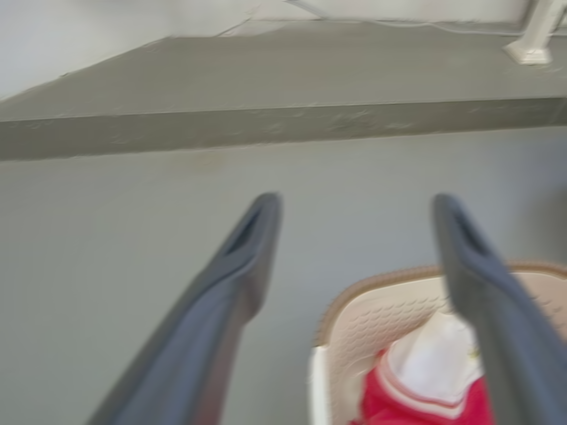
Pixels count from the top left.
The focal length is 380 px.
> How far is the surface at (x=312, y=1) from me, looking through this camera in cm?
about 75.1 cm
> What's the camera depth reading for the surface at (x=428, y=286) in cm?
about 33.7 cm
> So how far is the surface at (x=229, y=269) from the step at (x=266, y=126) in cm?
about 54.4 cm
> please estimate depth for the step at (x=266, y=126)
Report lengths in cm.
about 60.7 cm
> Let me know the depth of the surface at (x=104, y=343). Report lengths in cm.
about 44.3 cm
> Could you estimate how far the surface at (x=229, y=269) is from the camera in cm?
about 8.3 cm
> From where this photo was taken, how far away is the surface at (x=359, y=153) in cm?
about 61.7 cm
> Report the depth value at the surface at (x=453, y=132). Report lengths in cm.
about 64.9 cm
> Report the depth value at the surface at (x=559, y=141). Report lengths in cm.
about 63.2 cm
